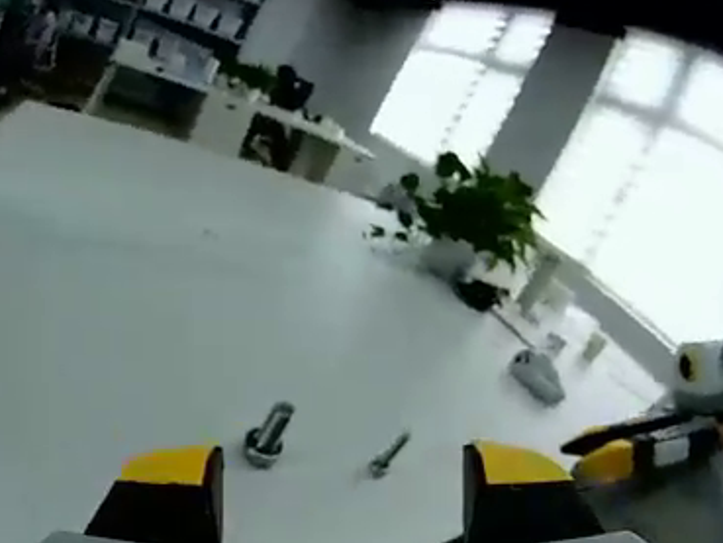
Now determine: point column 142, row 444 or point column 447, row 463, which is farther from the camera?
point column 447, row 463
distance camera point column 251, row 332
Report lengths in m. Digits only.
0.512
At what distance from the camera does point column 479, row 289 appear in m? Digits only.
1.107
